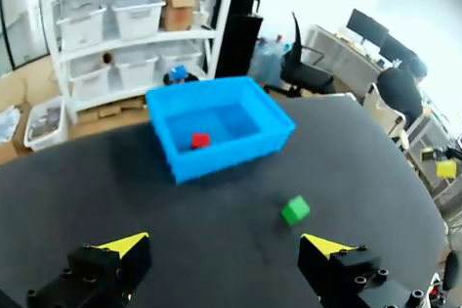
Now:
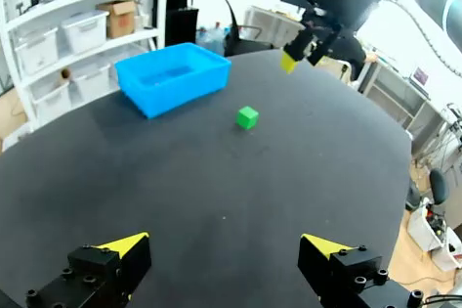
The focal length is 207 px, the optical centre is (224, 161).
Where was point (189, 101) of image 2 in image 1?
[231, 165]
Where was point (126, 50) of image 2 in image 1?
[179, 44]
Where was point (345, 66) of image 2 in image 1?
[400, 117]
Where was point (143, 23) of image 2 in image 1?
[201, 21]
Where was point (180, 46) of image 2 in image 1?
[235, 80]
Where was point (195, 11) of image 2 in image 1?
[259, 19]
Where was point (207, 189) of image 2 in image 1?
[224, 302]
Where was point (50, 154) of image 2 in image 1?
[55, 195]
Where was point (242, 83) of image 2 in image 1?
[299, 146]
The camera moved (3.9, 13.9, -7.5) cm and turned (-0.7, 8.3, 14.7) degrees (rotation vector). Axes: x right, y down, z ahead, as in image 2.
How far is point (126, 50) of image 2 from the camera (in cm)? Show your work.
Same point in image 1: (179, 44)
Lens distortion: too large to triangulate
Estimated depth: about 144.4 cm
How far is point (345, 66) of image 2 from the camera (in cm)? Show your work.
Same point in image 1: (400, 117)
Lens distortion: too large to triangulate
Estimated depth: about 139.8 cm
